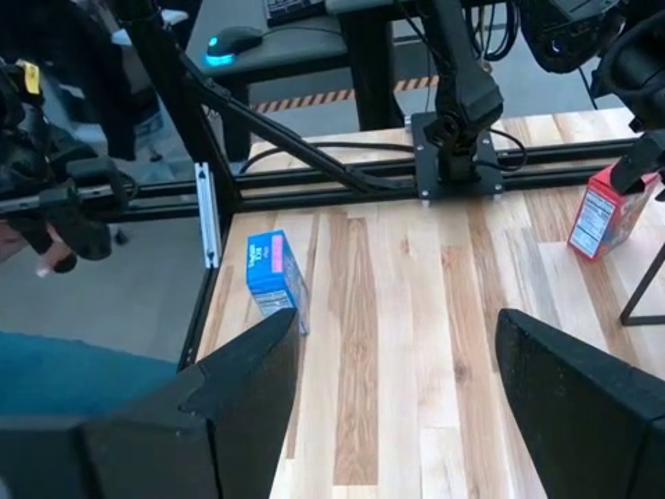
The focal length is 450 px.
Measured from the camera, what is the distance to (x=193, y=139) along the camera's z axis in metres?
0.637

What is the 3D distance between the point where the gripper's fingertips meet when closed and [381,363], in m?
0.444

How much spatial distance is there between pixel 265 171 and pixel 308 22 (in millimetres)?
448

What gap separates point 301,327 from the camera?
0.562 meters

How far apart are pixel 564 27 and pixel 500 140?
36.0 centimetres

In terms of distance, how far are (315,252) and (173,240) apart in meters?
1.447

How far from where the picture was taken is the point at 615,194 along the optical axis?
0.469 m

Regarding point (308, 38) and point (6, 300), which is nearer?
point (308, 38)

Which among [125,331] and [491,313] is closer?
[491,313]

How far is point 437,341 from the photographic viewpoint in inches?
21.22

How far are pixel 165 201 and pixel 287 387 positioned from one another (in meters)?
0.754

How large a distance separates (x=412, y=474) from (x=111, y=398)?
0.462 m

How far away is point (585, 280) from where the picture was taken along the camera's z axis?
552mm

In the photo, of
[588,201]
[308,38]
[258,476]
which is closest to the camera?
[258,476]

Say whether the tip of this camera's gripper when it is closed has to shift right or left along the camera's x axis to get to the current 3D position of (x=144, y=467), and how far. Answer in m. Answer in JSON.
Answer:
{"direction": "left", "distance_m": 0.036}

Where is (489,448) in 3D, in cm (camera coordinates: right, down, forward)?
(16.3, 20.6, 45.1)

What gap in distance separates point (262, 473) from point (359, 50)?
3.217 ft

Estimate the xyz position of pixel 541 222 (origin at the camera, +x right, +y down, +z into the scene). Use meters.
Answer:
(0.300, -0.039, 0.625)

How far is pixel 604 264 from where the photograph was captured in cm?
56.1

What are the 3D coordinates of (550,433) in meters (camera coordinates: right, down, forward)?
(0.039, 0.033, 0.078)

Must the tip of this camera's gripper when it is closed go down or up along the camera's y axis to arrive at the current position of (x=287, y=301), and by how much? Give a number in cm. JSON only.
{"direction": "down", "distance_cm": 4.0}

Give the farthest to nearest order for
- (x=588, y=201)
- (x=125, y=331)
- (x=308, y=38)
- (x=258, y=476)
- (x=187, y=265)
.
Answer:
(x=187, y=265) > (x=125, y=331) > (x=308, y=38) > (x=588, y=201) > (x=258, y=476)

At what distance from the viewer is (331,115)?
7.300ft

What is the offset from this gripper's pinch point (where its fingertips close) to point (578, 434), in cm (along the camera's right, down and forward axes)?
(2.2, 1.1, -3.8)

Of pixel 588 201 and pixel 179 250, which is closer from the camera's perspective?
pixel 588 201

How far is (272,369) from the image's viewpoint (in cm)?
8.2

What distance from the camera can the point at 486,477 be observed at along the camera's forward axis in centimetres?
43.5
